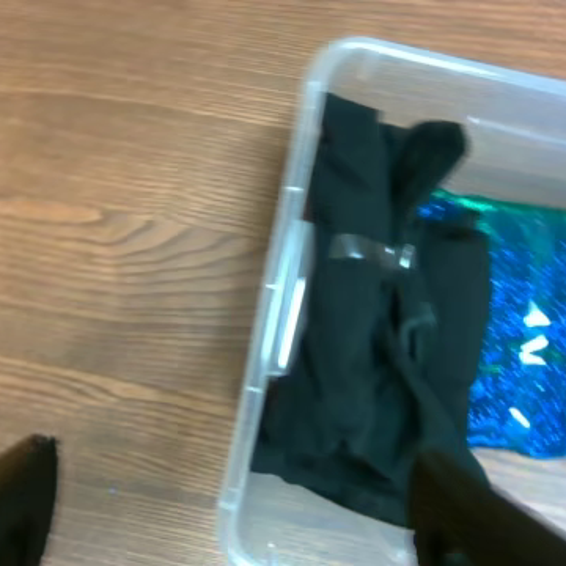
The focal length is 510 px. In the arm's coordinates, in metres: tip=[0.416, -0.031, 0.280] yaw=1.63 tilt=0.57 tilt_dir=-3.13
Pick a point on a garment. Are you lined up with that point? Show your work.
Garment: pixel (370, 400)
Where the gripper would land: (215, 374)
Offset right in the picture: about 0.081 m
Offset up in the picture: about -0.006 m
Picture right, in the arm's axes = (cos(yaw), sin(yaw)) = (cos(1.63), sin(1.63)) = (-0.059, 0.998)
Picture up, in the arm's axes = (-sin(yaw), cos(yaw)) = (-0.998, -0.059)
Move = offset right * picture right + offset up * picture up = 0.081 * (-0.059, 0.998) + (-0.006) * (-0.998, -0.059) = (0.001, 0.081) m
New position = tip + move = (0.416, -0.031) + (0.001, 0.081) = (0.417, 0.050) m
Distance to move = sqrt(0.001^2 + 0.081^2) = 0.081 m
Lined up (within 0.02 m)? 0.081 >= 0.02, so no
